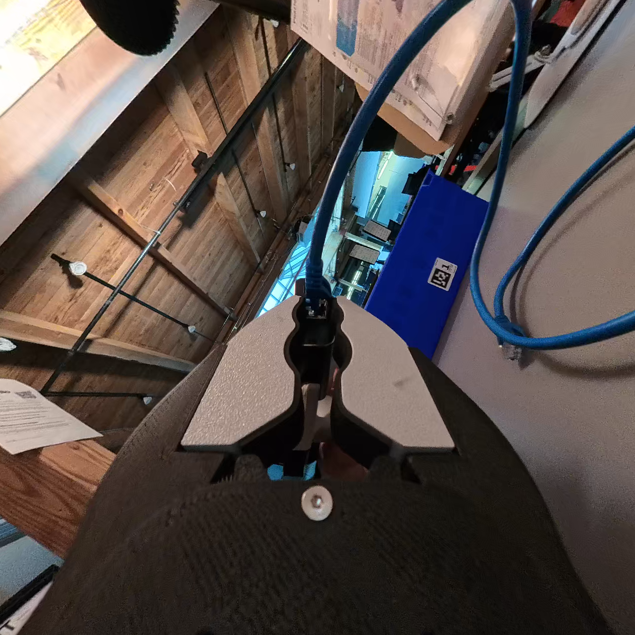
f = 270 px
Guess how far the blue bin at [422, 261] is from the lens. Use cm. Return JSON. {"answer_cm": 36}
Compute the depth of the spot at pixel [234, 359] in camera coordinates. Use cm. Return JSON. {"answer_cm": 9}
What's farther from the viewpoint: the spot at pixel [490, 21] or the spot at pixel [117, 445]? Return JSON. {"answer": "spot at pixel [117, 445]"}
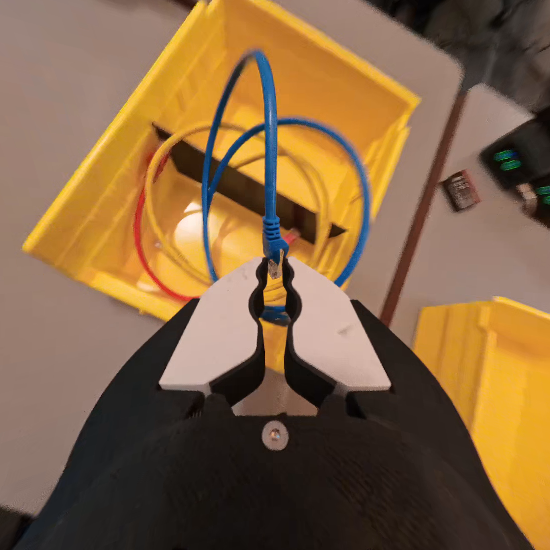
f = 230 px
Guess how far the yellow bin at [98, 190] is from the lens. Use cm. Return JSON. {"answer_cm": 18}
Compute the depth of the black divider at [238, 181] in camera coordinates. Use cm. Return JSON. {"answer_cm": 23}
What's farther from the viewpoint: the spot at pixel [430, 397] or the spot at pixel [390, 313]? Return JSON. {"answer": "spot at pixel [390, 313]"}
